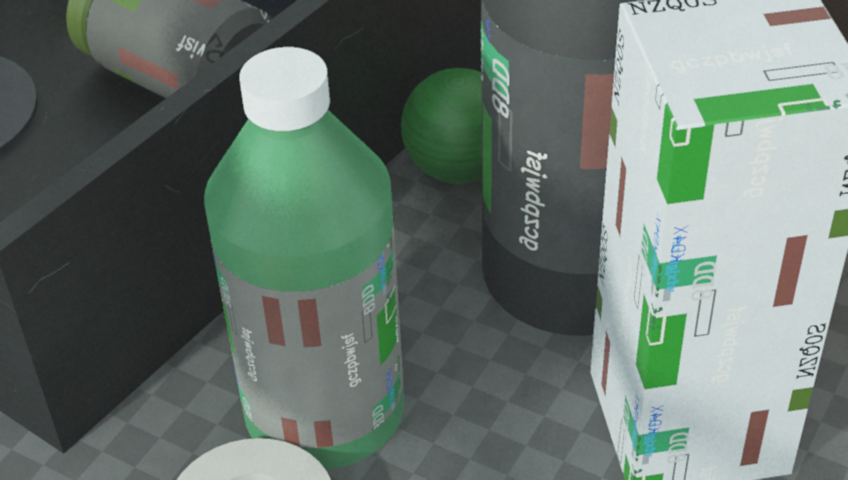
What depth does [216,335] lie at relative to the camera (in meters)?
0.654

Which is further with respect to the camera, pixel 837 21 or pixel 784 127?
pixel 837 21

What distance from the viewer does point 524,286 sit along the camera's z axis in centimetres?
63.7

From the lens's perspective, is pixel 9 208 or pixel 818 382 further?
pixel 9 208

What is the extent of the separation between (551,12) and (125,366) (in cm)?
24.1

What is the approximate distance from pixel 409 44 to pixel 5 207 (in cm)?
21.6

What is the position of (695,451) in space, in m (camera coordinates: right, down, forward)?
(0.107, 0.083, 0.567)

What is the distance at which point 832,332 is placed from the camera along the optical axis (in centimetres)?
64.4

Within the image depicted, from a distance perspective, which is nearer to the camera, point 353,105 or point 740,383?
point 740,383

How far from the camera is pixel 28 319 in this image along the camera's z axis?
0.554 metres

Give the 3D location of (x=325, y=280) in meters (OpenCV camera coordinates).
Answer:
(-0.036, 0.015, 0.522)

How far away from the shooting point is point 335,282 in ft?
1.721

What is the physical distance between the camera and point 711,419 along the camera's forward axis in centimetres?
55.4

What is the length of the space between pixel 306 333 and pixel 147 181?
0.321ft

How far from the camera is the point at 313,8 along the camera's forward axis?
2.059 ft

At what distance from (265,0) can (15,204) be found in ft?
0.666

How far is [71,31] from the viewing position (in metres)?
0.765

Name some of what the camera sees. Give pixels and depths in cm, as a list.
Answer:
- ball (446, 125): 68.3 cm
